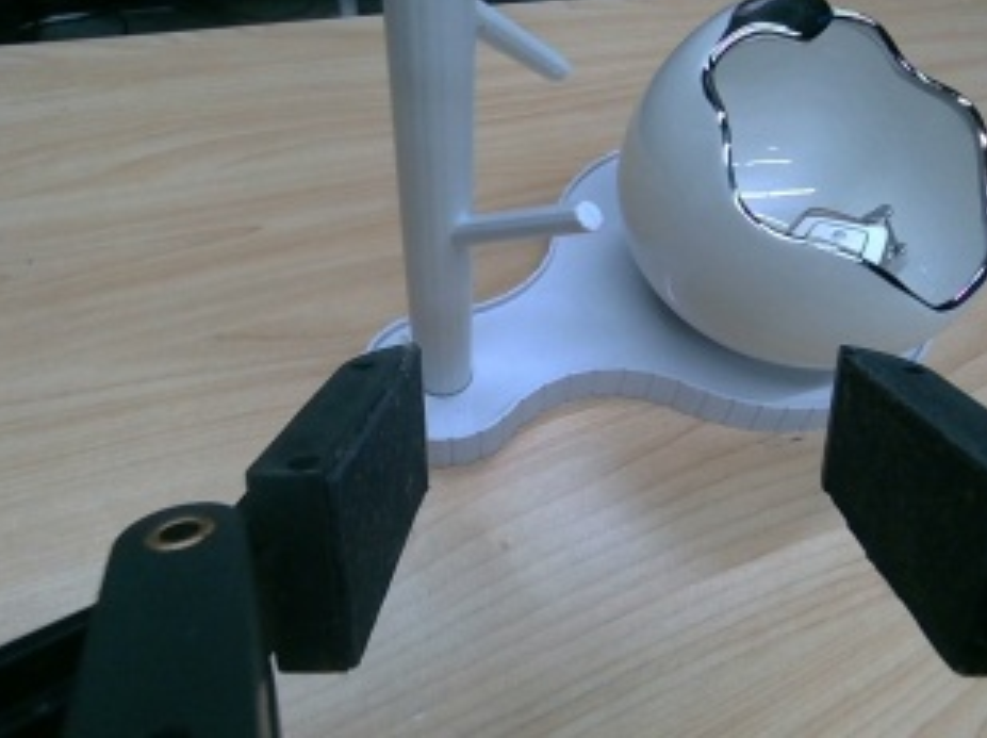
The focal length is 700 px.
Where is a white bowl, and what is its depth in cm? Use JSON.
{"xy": [809, 193], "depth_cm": 28.0}
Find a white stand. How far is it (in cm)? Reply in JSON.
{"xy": [579, 333], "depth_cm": 26.2}
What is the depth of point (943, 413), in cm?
7.9
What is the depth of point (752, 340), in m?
0.226
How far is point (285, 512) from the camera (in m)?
0.068
